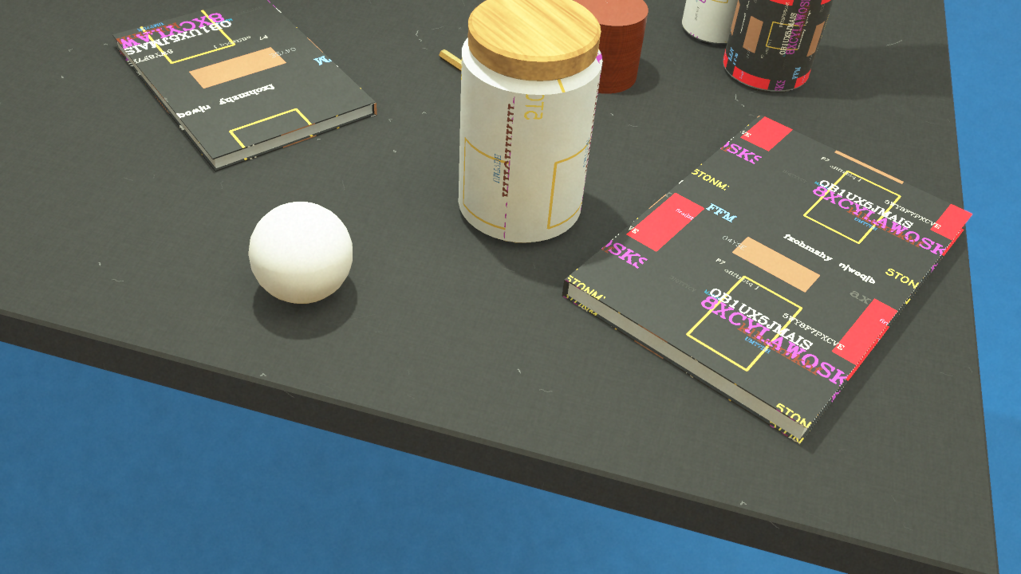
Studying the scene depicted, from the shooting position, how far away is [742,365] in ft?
1.638

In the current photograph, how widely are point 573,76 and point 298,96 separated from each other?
9.38 inches

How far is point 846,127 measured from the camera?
0.686m

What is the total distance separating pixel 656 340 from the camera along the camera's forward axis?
51.7 centimetres

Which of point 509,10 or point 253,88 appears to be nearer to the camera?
point 509,10

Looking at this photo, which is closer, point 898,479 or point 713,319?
point 898,479

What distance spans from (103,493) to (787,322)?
1233 mm

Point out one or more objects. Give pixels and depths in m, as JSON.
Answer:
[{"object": "book", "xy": [242, 80], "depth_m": 0.665}, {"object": "ball", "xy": [301, 253], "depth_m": 0.493}]

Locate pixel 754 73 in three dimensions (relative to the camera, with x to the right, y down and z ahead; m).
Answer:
(0.182, -0.159, 0.701)

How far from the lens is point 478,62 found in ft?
1.657

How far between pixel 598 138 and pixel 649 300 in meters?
0.172

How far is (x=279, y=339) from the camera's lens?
1.683 feet

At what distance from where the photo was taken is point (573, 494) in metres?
0.483

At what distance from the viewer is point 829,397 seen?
1.599ft

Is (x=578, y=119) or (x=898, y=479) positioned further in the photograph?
(x=578, y=119)

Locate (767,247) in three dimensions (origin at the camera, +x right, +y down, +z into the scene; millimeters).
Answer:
(155, -24, 567)

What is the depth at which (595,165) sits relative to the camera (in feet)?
2.091

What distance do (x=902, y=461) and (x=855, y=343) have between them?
0.070m
